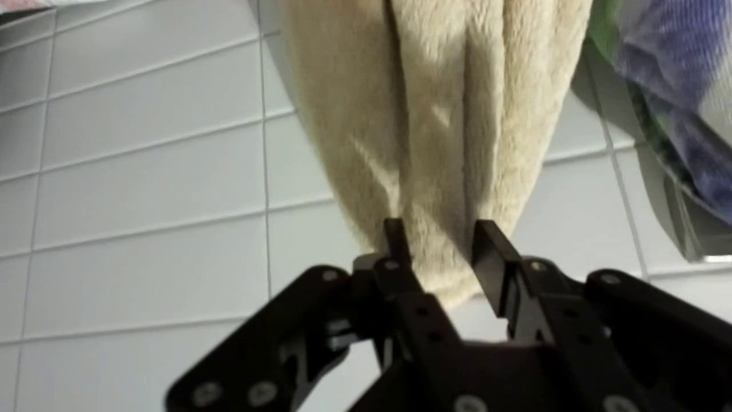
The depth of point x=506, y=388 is 3.2 inches.
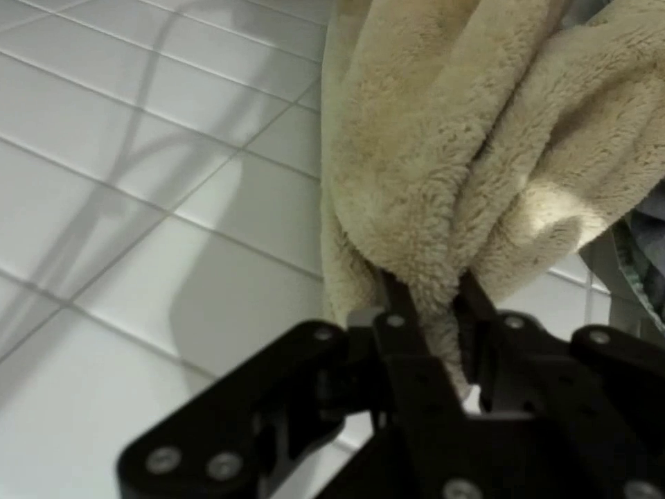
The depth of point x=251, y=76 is 15.8 inches.
